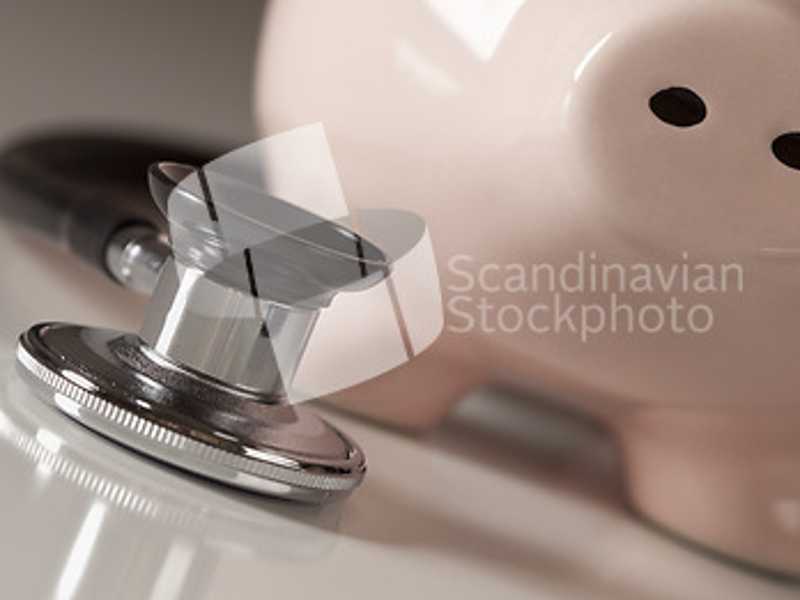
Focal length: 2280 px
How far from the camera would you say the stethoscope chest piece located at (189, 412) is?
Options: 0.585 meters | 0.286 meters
0.286 meters
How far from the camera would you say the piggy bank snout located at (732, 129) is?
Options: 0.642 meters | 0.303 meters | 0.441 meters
0.303 meters
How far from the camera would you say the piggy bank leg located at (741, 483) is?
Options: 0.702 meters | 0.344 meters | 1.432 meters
0.344 meters
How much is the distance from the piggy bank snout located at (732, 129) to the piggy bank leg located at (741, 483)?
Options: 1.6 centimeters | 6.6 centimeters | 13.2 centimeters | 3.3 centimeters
6.6 centimeters
